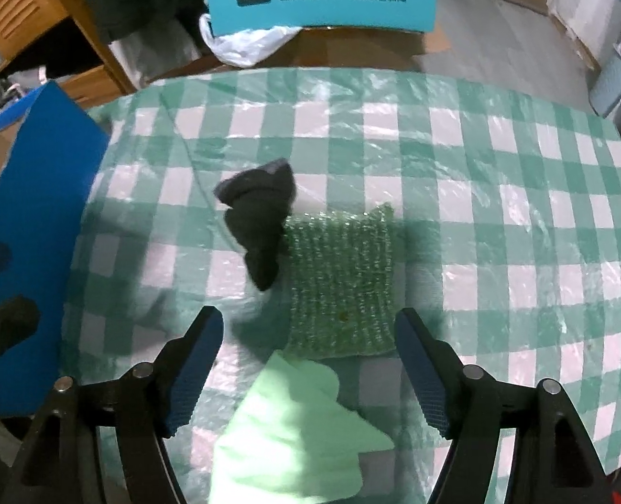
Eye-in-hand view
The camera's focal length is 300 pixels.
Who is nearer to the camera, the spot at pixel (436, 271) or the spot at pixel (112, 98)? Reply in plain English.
Comparing the spot at pixel (436, 271) and the spot at pixel (112, 98), the smaller distance from the camera belongs to the spot at pixel (436, 271).

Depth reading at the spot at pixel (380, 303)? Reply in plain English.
The spot at pixel (380, 303) is at a depth of 20.1 centimeters.

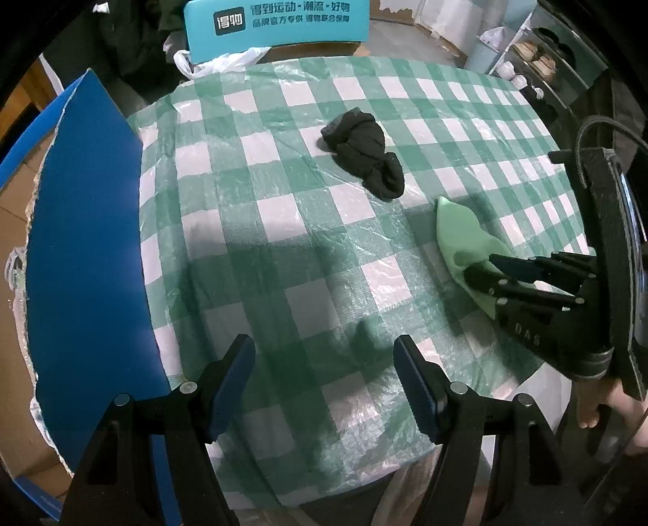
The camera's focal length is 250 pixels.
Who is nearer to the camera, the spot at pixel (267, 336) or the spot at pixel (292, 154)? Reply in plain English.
Comparing the spot at pixel (267, 336) and the spot at pixel (292, 154), the smaller distance from the camera belongs to the spot at pixel (267, 336).

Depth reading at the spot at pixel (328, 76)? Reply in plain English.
The spot at pixel (328, 76) is at a depth of 21.2 centimeters.

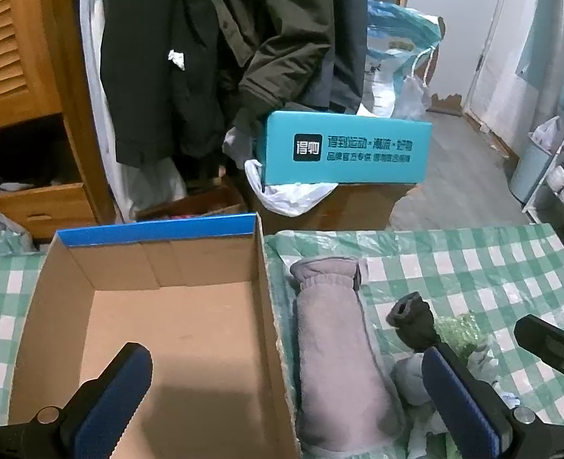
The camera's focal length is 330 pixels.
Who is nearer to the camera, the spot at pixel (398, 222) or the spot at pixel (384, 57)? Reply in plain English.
Comparing the spot at pixel (398, 222) and the spot at pixel (384, 57), the smaller distance from the camera belongs to the spot at pixel (384, 57).

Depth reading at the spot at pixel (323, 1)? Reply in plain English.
The spot at pixel (323, 1) is at a depth of 43.2 centimeters.

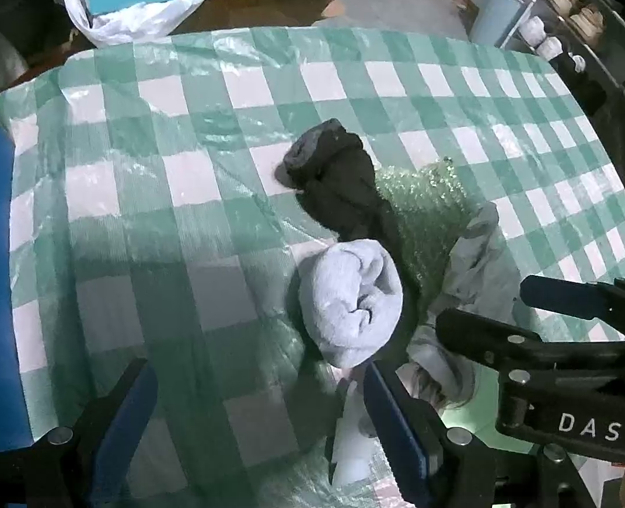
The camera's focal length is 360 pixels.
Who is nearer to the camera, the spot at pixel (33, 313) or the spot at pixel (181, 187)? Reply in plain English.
Comparing the spot at pixel (33, 313) and the spot at pixel (181, 187), the smaller distance from the camera belongs to the spot at pixel (33, 313).

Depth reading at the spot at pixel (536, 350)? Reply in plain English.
The spot at pixel (536, 350) is at a depth of 10.3 centimeters.

